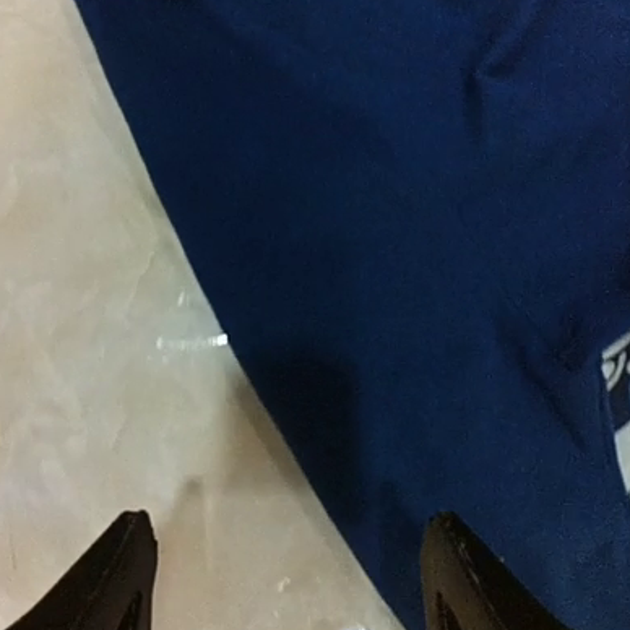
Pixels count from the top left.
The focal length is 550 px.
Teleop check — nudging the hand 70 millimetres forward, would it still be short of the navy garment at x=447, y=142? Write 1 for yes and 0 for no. 1
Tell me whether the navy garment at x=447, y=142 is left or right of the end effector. right
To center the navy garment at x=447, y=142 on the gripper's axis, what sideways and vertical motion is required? 52 millimetres to the right; 48 millimetres up
